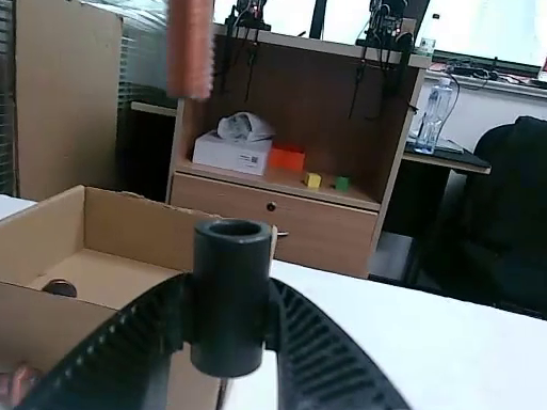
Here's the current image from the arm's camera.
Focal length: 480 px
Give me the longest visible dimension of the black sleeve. around 0.040 meters
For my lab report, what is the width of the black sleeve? around 0.019 meters
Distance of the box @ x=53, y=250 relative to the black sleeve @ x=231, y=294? around 0.255 meters
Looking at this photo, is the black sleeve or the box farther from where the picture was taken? the box
